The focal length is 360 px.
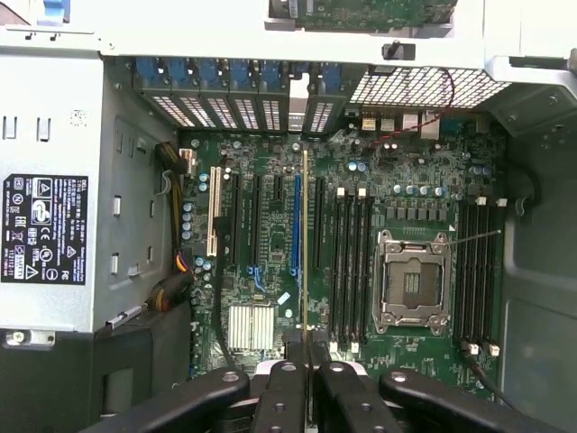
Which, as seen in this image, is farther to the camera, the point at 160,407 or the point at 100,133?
the point at 100,133

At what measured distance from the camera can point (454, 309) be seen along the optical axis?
1.155ft

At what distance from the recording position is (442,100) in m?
0.300

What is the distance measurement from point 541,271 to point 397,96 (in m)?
0.199

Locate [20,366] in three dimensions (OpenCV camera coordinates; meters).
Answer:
(-0.157, 0.085, 0.206)

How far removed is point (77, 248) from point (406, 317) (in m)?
0.290

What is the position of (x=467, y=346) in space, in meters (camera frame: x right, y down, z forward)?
(0.172, 0.120, 0.336)

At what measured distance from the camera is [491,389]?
310mm

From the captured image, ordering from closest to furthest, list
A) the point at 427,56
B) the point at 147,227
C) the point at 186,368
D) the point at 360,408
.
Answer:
the point at 360,408
the point at 427,56
the point at 147,227
the point at 186,368

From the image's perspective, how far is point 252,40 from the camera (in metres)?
0.202

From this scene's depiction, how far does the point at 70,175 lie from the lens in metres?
0.207

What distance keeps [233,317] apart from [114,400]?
13.6 centimetres

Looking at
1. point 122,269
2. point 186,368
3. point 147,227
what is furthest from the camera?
point 186,368

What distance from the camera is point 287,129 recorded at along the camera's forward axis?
341 millimetres

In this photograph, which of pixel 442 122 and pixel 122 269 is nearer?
pixel 122 269

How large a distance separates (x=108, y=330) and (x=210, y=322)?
14.0cm

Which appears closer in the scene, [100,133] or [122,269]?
[100,133]

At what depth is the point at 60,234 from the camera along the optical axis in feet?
0.679

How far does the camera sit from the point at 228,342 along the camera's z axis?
0.343 metres

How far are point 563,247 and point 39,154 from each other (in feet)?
1.260

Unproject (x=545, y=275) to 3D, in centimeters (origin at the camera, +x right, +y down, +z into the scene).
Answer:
(22.2, 4.7, 30.1)

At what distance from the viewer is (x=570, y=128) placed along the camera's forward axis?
0.872 ft

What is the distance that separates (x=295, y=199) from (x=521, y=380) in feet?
0.878
